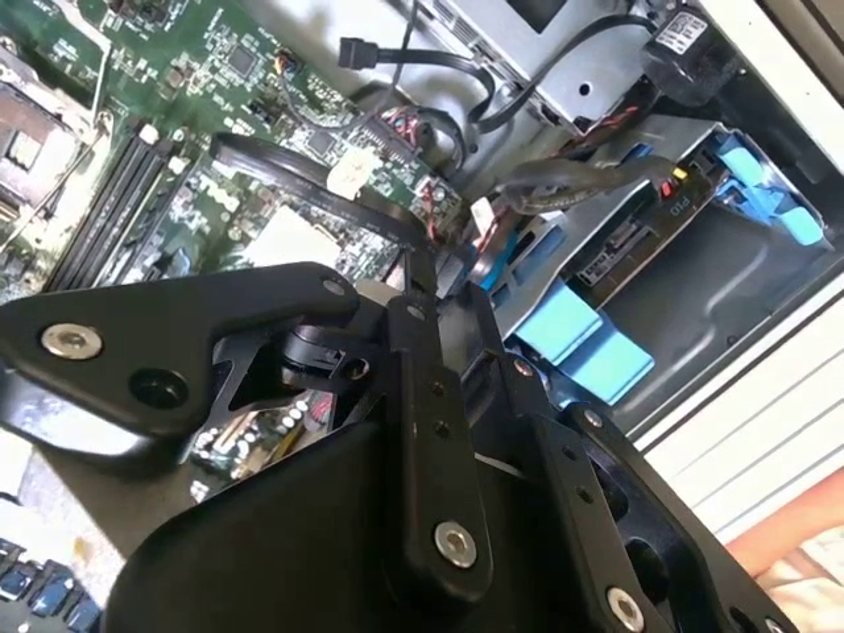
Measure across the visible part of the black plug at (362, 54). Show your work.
Physical span ≈ 1.9 cm
Endpoints: (339, 54), (379, 54)
Span in pixels = 379 - 339 = 40 px
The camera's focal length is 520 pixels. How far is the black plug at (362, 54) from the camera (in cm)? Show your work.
Depth = focal length × physical span / span in pixels = 520 × 1.9 / 40 = 24.7 cm
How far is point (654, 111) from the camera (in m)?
0.21
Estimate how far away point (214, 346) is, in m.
0.08
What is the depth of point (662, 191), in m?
0.18
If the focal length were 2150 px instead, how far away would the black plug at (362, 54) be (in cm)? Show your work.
Depth = focal length × physical span / span in pixels = 2150 × 1.9 / 40 = 102.1 cm
